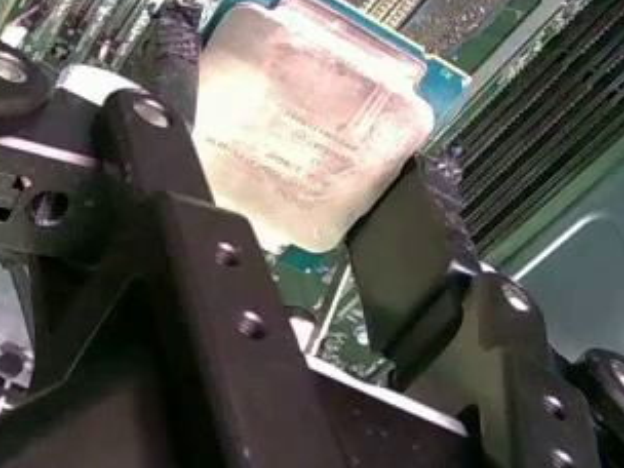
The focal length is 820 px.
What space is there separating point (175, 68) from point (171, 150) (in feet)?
0.091

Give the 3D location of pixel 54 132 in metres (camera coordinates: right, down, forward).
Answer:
(-0.033, -0.013, 0.102)

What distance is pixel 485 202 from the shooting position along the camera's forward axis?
261 mm

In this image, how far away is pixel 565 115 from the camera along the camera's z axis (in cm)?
24.4

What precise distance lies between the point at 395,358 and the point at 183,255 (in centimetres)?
6.3

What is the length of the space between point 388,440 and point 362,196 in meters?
0.071

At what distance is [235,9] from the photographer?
0.130m

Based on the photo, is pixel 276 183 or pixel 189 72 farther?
pixel 276 183

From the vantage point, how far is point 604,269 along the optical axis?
9.66 inches

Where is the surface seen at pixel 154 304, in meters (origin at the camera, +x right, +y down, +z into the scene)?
(-0.016, 0.007, 0.082)

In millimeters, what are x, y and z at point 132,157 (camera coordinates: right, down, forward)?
(-22, -9, 97)

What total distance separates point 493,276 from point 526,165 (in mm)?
130

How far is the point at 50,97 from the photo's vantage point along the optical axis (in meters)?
0.107

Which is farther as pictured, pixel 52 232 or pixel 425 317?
pixel 425 317

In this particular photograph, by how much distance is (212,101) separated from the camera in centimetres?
13.8

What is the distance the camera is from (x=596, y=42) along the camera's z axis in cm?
23.1

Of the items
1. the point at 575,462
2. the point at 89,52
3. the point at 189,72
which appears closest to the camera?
the point at 575,462

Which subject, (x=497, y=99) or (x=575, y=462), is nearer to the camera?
(x=575, y=462)

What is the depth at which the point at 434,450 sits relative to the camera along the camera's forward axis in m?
0.091

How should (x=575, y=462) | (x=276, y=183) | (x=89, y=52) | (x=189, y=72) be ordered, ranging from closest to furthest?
1. (x=575, y=462)
2. (x=189, y=72)
3. (x=276, y=183)
4. (x=89, y=52)

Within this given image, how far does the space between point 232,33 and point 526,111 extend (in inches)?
5.23

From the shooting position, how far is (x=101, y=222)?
0.106m
